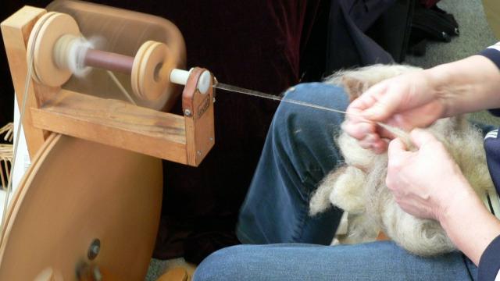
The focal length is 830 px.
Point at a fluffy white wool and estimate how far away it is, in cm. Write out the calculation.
Position in the image: (372, 175)
Edge pixels: (386, 234), (409, 67)
Size in the image = √((409 − 386)² + (234 − 67)²) = 169 px
Real size ≈ 25.4 cm
Distance = focal length × real size / size in the image = 830 × 25.4 / 169 = 124.7 cm
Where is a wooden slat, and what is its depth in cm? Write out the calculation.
Position in the image: (114, 124)
Edge pixels: (31, 108), (184, 140)
Size in the image = √((184 − 31)² + (140 − 108)²) = 156 px
Real size ≈ 20.4 cm
Distance = focal length × real size / size in the image = 830 × 20.4 / 156 = 108.5 cm
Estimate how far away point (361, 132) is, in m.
1.201
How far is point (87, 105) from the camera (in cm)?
110.6
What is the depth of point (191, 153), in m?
1.077
